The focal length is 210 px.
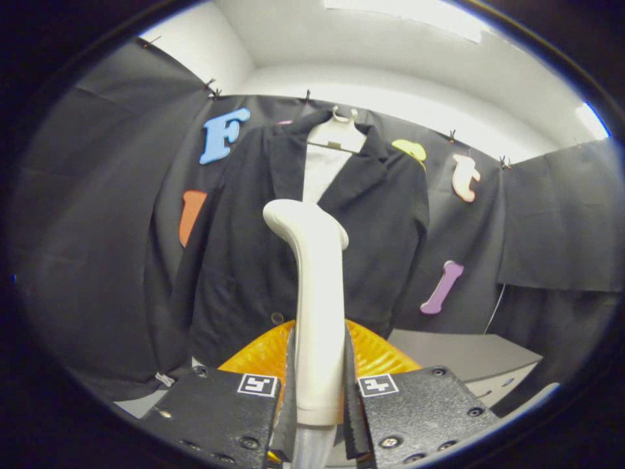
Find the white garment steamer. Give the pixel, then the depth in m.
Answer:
(318, 306), 0.117 m

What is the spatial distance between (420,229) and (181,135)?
1094mm

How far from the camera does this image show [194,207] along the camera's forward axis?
807 millimetres

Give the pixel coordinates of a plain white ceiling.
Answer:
(370, 52)

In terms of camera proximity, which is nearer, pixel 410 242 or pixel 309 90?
pixel 410 242

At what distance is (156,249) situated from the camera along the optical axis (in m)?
0.772

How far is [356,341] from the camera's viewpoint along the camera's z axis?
0.105 metres

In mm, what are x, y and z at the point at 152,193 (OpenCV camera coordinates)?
(-728, -216, 717)

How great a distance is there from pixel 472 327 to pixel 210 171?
161.1 centimetres

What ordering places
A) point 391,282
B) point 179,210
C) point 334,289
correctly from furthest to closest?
point 179,210 → point 391,282 → point 334,289

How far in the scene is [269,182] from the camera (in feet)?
1.166

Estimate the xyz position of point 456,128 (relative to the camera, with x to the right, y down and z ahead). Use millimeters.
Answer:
(857, -746, 874)

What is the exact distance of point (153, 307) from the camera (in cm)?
73.0

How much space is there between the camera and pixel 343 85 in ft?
3.186

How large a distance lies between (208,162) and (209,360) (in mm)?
908

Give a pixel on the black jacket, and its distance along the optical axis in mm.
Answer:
(239, 260), 314 mm

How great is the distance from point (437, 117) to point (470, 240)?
0.852m

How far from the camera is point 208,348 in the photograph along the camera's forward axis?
10.49 inches

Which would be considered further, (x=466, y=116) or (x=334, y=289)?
(x=466, y=116)

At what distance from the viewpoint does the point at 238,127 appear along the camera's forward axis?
855 millimetres
